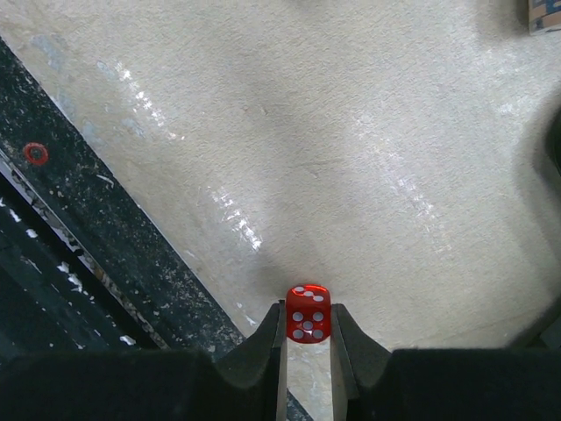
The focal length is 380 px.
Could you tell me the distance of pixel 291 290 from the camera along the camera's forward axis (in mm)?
153

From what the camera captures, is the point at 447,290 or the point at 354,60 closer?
the point at 354,60

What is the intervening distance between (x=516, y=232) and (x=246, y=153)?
114 millimetres

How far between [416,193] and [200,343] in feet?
0.399

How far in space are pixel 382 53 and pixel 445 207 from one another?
2.52 inches

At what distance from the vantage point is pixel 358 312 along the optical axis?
0.162m

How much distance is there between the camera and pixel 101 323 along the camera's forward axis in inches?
6.73

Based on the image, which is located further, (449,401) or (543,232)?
(543,232)

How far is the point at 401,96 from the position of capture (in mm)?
137

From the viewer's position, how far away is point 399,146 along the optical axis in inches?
5.60

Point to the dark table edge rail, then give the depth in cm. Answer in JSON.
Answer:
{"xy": [17, 175], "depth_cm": 16.2}

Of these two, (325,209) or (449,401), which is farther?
(325,209)

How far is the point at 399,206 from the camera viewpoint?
0.148m

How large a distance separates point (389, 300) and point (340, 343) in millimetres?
73

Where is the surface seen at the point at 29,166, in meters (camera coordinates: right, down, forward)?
(-0.100, -0.018, 0.162)

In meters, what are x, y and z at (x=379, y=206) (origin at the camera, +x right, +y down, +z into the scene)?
(0.040, -0.002, 0.149)

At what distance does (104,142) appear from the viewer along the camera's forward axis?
0.152 m

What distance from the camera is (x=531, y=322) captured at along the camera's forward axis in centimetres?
15.6
